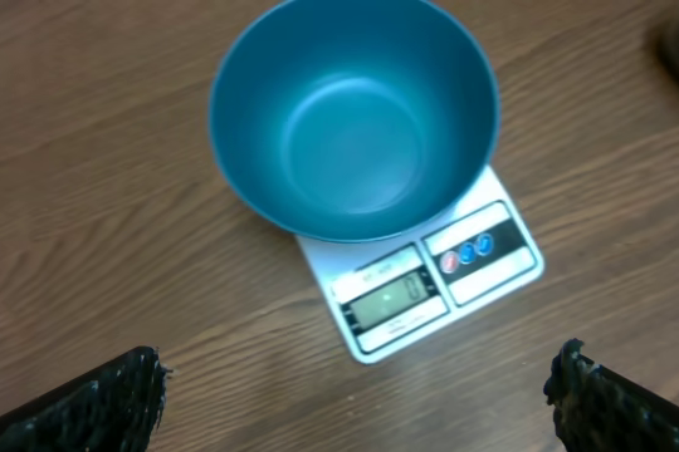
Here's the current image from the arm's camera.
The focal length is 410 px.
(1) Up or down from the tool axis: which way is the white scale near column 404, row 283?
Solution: down
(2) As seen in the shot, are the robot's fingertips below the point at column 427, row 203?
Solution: yes
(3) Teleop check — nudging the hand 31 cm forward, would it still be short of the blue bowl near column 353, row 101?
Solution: no
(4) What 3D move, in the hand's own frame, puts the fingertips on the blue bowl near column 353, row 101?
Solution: 0.006 m left, 0.023 m up, 0.244 m forward
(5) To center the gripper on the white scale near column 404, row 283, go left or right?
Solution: right
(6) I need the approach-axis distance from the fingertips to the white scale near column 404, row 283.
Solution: about 0.171 m
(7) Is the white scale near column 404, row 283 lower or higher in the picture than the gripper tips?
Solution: higher
